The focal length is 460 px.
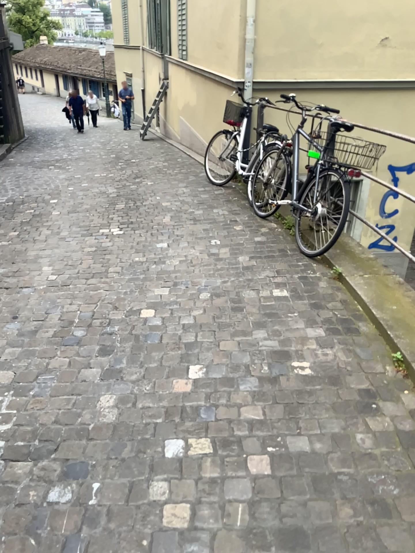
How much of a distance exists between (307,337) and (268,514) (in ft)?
3.80

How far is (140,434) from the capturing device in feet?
6.23

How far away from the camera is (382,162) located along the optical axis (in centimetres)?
327

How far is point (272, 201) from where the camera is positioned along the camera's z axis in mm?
4410

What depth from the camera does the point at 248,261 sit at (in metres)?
3.57

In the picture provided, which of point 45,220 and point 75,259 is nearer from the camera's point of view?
point 75,259

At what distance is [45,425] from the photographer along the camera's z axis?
6.42 feet

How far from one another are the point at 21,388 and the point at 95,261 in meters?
1.64

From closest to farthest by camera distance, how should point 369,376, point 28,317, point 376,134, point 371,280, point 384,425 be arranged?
point 384,425
point 369,376
point 28,317
point 371,280
point 376,134

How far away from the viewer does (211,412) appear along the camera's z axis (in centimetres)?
202

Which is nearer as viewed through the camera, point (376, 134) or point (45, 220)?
point (376, 134)

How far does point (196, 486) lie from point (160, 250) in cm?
242

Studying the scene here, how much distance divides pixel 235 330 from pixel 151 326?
50cm

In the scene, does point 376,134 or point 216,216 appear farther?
point 216,216

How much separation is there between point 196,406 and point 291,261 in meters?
1.77

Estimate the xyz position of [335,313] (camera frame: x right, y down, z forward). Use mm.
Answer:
(783, 261, 2781)

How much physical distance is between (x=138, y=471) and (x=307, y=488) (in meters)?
0.62

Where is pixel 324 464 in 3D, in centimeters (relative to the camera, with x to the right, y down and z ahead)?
(45, 74, 173)

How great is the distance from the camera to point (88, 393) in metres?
2.16

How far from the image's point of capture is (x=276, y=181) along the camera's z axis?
4.39 metres

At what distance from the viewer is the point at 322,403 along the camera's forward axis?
6.70 ft

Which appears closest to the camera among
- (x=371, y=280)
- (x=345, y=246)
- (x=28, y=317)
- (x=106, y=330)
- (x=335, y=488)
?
(x=335, y=488)

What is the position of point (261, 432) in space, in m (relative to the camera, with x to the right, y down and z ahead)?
(0.23, 0.67, 1.90)
